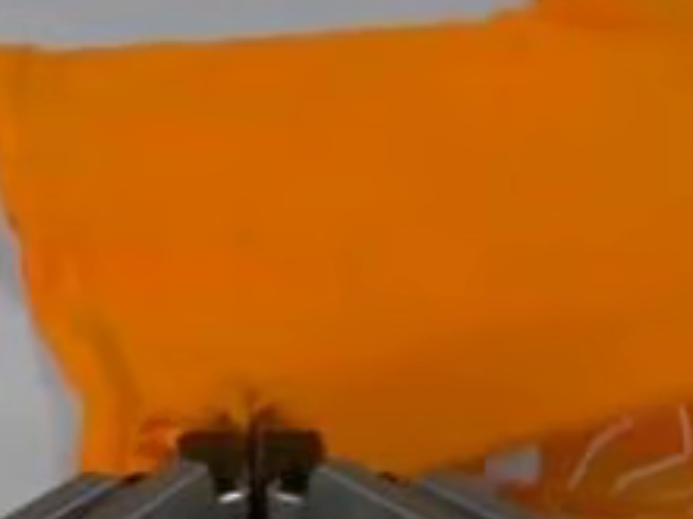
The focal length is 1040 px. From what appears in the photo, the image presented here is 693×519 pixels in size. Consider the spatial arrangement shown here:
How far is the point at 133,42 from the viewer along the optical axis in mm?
488

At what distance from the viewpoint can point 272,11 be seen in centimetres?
53.7

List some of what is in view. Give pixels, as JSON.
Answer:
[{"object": "orange hem", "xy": [215, 423]}]

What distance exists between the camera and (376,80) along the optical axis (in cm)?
48.4

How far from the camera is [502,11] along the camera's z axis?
0.57 m

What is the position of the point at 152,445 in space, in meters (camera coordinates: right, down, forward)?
(-0.054, 0.051, 0.285)

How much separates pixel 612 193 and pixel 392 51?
5.24 inches

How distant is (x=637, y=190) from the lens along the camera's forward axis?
17.19 inches

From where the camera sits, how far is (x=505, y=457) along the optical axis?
287mm

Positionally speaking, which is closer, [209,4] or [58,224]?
[58,224]

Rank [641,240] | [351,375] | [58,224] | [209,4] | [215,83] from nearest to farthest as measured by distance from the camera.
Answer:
1. [351,375]
2. [58,224]
3. [641,240]
4. [215,83]
5. [209,4]

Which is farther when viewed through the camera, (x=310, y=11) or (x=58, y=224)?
(x=310, y=11)

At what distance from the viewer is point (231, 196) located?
0.39 meters

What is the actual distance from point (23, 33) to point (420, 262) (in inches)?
9.39

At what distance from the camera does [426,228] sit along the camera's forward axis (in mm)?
396

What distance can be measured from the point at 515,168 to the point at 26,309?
0.685ft

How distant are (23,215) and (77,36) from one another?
6.21 inches

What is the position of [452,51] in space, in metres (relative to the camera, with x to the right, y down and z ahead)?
(0.049, -0.102, 0.515)
